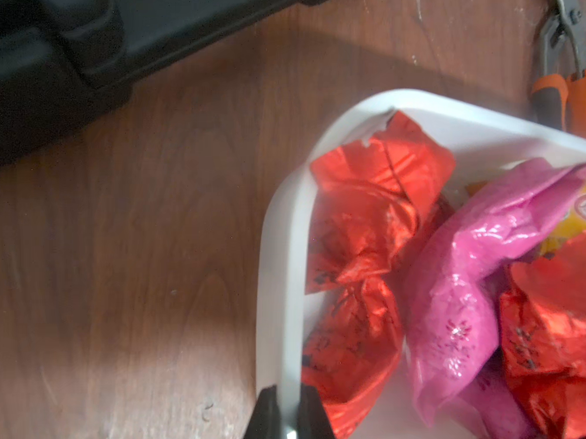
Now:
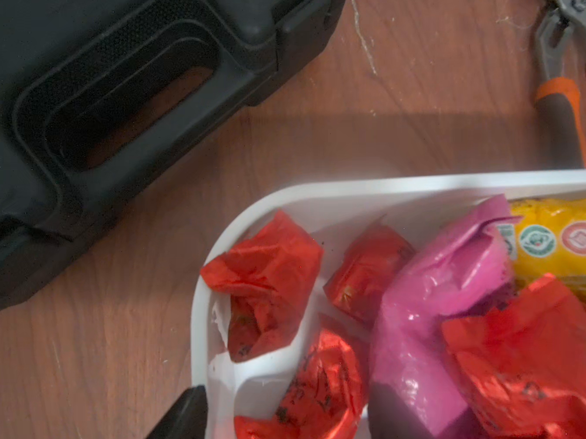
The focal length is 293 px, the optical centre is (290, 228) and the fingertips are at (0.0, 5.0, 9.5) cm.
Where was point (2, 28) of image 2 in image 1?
out of view
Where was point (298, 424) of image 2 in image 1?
[329, 371]
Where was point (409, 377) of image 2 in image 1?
[468, 317]
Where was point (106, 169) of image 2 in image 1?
[160, 0]
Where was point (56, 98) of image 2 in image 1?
out of view
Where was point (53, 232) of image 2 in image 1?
[79, 60]
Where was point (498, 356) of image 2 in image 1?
[559, 297]
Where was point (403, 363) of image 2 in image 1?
[464, 304]
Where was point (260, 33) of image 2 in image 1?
out of view
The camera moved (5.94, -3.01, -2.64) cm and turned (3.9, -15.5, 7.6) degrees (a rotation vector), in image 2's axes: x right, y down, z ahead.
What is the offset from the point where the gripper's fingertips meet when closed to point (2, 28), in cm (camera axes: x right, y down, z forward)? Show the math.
In image 1: out of view, so can't triangulate
Estimated depth: about 10.9 cm
Right of the camera: about -10.7 cm
Down from the camera: about -7.0 cm
From the fingertips = (right, down, depth) - fingertips = (-10.7, -7.0, 10.9) - (0.0, 5.0, 9.5) = (-10.7, -12.0, 1.4) cm
Between the fingers? no
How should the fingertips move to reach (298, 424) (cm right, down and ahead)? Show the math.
In image 1: (329, 371)
Lens distortion: small
Corrected for the turn = (329, 371) rotated by (-3.9, 15.5, -7.6) degrees = (441, 398)
Parallax in x = 441 - 298 = 143 px
Pixels from centre = 441 - 290 = 151 px
Depth = (focal length * move right - pixels from centre * move ahead) / parallax = (293 * 5.94 - 151 * (-2.64)) / 143 = (1740.42 - (-398.64)) / 143 = 2139.06 / 143 = 15.0 cm
Right of the camera: about 0.4 cm
Down from the camera: about 9.4 cm
From the fingertips = (right, down, depth) - fingertips = (0.4, 9.4, 15.0) - (0.0, 5.0, 9.5) = (0.4, 4.4, 5.5) cm
Between the fingers? no
